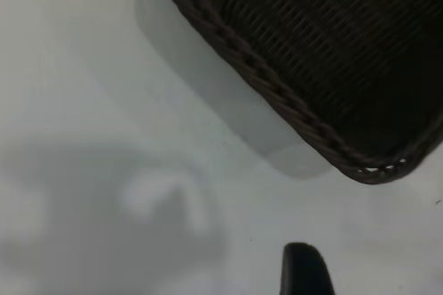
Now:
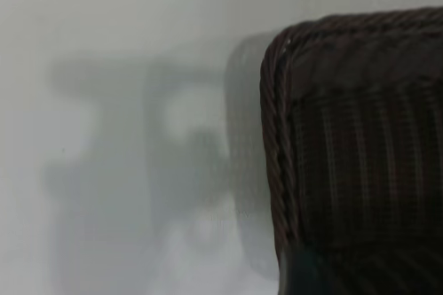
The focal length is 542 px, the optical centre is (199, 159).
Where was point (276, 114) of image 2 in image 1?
moved
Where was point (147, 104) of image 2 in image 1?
out of view
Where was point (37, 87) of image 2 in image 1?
out of view
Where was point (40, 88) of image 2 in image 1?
out of view
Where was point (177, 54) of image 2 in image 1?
out of view
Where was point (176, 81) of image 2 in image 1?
out of view
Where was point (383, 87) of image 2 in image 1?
out of view
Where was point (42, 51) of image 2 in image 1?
out of view
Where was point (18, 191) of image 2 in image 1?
out of view
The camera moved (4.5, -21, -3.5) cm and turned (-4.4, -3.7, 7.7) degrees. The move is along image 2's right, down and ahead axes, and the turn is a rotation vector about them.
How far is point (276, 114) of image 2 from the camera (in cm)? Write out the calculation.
Same point in image 1: it moved, so can't triangulate
Depth ≈ 33.5 cm
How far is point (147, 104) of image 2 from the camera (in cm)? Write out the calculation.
Same point in image 1: out of view, so can't triangulate
Depth ≈ 43.0 cm
